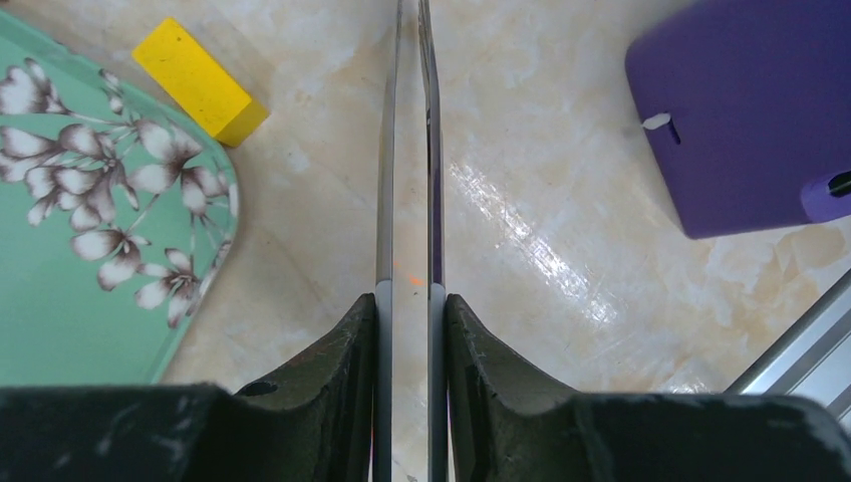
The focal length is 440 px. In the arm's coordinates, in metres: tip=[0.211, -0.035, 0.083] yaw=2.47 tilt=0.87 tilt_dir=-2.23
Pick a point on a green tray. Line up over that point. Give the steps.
Green tray: at (119, 181)
Where the gripper would land: (417, 284)
Offset right in the picture: about -0.144 m
Offset up in the picture: about 0.049 m
Picture right, in the arm's axes = (cos(yaw), sin(yaw)) = (cos(2.47), sin(2.47)) = (-0.783, 0.622)
Picture up, in the arm's axes = (-sin(yaw), cos(yaw)) = (-0.622, -0.783)
Move = offset right * picture right + offset up * picture up = -0.144 * (-0.783, 0.622) + 0.049 * (-0.622, -0.783) = (0.082, -0.128) m
New position = tip + move = (0.211, -0.035) + (0.082, -0.128) = (0.293, -0.163) m
Length of the move = sqrt(0.082^2 + (-0.128)^2) = 0.152 m
Lined up before the move (within 0.02 m)? 0.152 >= 0.02, so no
